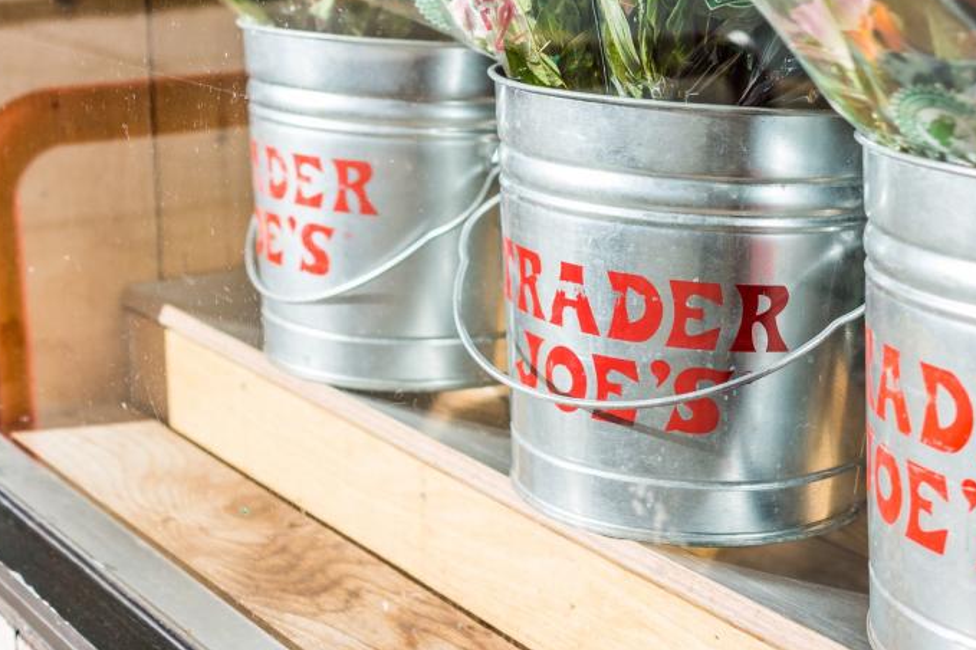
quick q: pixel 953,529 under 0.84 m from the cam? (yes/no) No
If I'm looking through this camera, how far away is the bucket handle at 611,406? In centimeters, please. The bucket handle at 611,406 lies at roughly 154.2 cm from the camera.
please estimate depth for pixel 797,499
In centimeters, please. In this image, the depth of pixel 797,499 is roughly 158.6 cm.
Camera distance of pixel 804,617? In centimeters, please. Pixel 804,617 appears at a camera distance of 154.5 cm.
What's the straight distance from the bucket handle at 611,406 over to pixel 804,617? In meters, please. The bucket handle at 611,406 and pixel 804,617 are 0.183 m apart.
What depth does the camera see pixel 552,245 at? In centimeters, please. Measured from the camera, pixel 552,245 is 158.1 cm away.
